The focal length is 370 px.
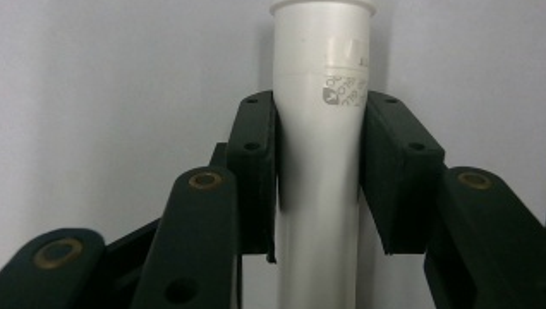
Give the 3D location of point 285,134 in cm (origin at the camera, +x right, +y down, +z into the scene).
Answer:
(0.3, -0.5, 8.5)

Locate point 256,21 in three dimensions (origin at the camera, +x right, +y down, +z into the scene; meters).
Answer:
(-0.005, -0.039, 0.107)

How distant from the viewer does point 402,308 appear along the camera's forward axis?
4.42 inches

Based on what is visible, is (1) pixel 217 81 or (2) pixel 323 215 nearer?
(2) pixel 323 215

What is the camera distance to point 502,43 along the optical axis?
10.2 centimetres

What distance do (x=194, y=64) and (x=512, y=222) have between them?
8.9 cm

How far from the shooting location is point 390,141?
7.5 cm

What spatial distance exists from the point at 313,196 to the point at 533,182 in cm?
7.1

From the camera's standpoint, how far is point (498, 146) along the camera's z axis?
105 mm

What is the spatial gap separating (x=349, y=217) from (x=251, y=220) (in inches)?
0.86

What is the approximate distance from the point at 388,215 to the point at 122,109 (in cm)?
8.2

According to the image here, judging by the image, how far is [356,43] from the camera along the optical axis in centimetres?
8.1

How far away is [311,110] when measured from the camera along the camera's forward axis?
81 millimetres

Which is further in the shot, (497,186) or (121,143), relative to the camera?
(121,143)

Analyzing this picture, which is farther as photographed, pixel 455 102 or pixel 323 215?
pixel 455 102

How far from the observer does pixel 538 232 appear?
5.9 cm

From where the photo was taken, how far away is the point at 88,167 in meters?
0.115

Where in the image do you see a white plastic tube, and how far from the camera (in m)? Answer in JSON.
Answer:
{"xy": [323, 62], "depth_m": 0.080}
